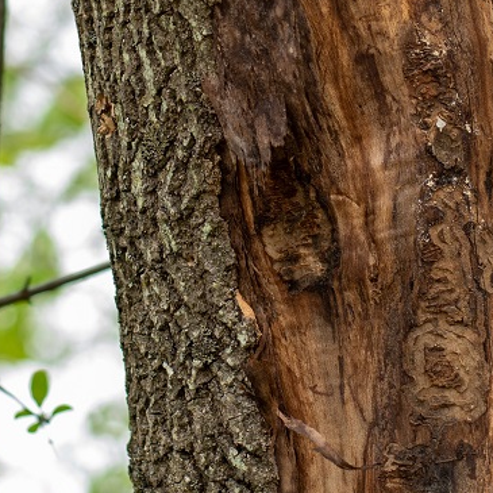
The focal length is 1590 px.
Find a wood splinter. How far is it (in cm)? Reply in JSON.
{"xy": [323, 443], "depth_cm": 74.8}
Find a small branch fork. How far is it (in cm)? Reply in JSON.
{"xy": [39, 289], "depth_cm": 97.7}
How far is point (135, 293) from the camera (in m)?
0.77
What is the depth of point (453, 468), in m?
0.74
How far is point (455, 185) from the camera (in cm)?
74.6
